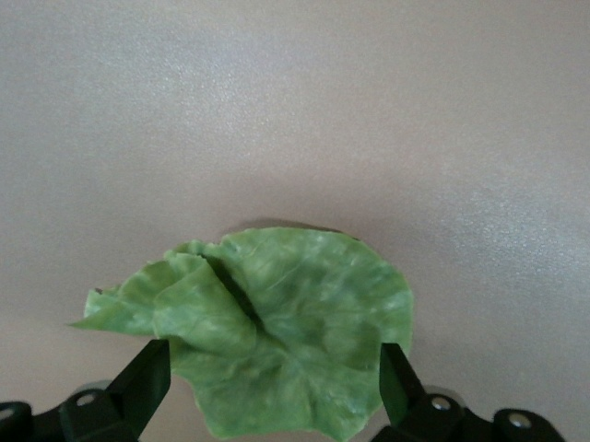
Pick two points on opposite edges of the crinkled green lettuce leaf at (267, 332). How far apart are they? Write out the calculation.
True size ≈ 14.1 cm
Endpoints: (95, 329), (410, 336)
Apparent size = √((410 − 95)² + (336 − 329)²) = 315 px
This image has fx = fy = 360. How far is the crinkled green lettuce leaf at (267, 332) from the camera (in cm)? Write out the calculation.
Depth = focal length × true size ÷ apparent size = 360 × 14.1 ÷ 315 = 16.1 cm
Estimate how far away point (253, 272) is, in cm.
15.3
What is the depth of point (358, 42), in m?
0.14
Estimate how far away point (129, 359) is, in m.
0.17
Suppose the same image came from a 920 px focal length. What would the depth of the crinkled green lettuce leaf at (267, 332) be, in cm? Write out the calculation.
Depth = focal length × true size ÷ apparent size = 920 × 14.1 ÷ 315 = 41.2 cm
